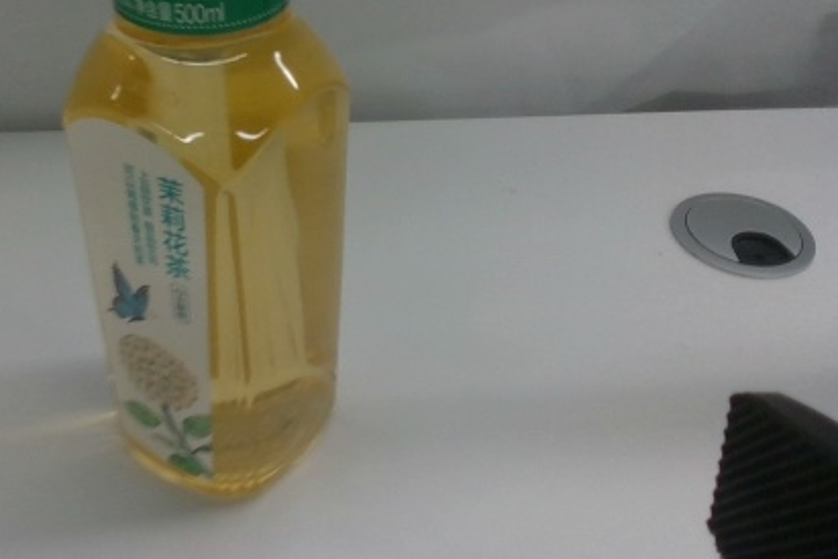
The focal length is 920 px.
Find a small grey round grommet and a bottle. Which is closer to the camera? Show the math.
Small grey round grommet: pixel (743, 237), depth: about 37.4 cm
Bottle: pixel (208, 223), depth: about 20.7 cm
Depths: 20.7 < 37.4
Closer: bottle
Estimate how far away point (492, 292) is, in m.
0.35
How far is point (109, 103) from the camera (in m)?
0.20
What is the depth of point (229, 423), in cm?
25.3
